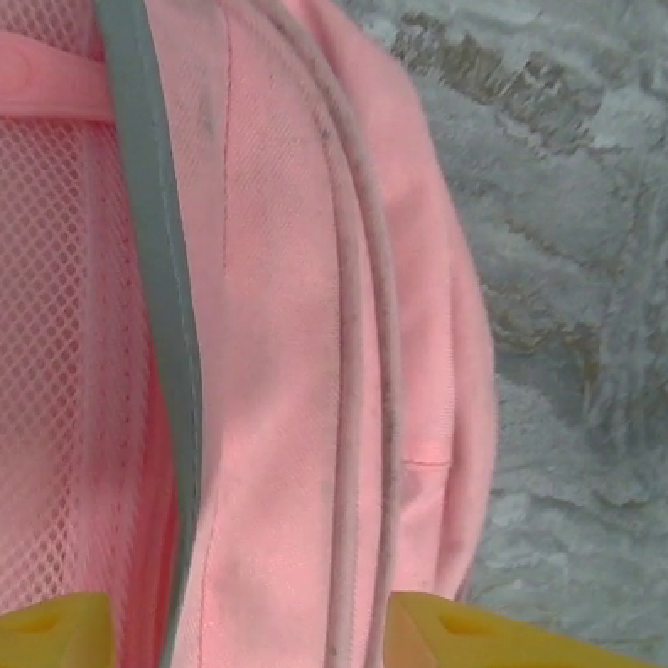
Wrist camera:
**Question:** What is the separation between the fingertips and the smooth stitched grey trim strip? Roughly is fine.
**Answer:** It measures 4 inches.

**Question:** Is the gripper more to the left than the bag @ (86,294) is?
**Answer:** No.

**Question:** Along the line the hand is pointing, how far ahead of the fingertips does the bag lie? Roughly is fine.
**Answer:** I'd say 2 inches.

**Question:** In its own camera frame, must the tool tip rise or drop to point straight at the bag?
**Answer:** Nudge it up.

